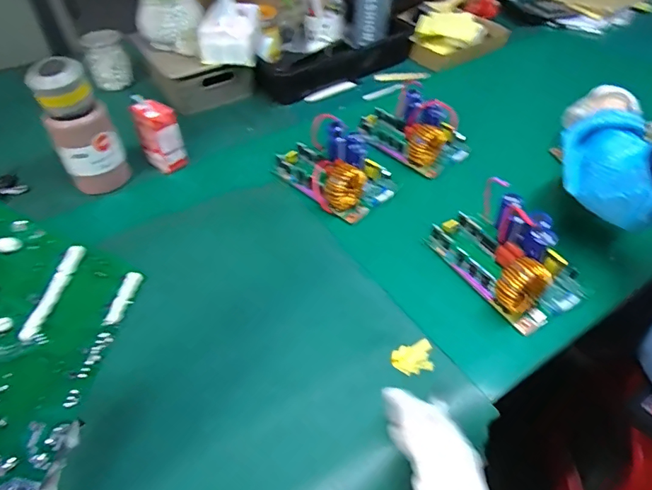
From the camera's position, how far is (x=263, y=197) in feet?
2.400

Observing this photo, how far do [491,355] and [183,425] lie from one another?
35.2 centimetres

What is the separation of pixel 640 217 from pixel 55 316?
0.603 m

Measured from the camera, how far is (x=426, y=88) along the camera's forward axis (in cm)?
94.2

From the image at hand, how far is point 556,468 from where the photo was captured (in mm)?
1144

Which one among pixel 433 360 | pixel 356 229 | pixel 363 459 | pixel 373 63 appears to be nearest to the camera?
pixel 363 459

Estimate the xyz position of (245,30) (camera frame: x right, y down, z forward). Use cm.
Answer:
(-15.8, -41.8, 91.6)

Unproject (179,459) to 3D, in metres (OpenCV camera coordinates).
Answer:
(-0.149, 0.219, 0.480)

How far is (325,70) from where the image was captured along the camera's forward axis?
99.7 cm

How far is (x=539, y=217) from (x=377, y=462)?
0.386 meters

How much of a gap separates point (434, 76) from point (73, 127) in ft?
2.299

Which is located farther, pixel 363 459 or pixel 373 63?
pixel 373 63

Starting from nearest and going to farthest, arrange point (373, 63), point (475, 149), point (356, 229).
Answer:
point (356, 229)
point (475, 149)
point (373, 63)

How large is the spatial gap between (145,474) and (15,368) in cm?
18.1

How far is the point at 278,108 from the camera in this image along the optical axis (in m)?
0.943

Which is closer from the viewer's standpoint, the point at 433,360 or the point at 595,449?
the point at 433,360

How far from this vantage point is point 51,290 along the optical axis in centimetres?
37.0

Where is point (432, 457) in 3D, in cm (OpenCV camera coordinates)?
(9.2, 18.3, 40.6)

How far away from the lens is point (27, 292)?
36.0cm

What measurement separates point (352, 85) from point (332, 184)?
0.389 m

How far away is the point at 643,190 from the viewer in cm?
53.7

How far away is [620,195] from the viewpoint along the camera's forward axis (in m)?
0.565

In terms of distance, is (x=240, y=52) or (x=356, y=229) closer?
(x=356, y=229)
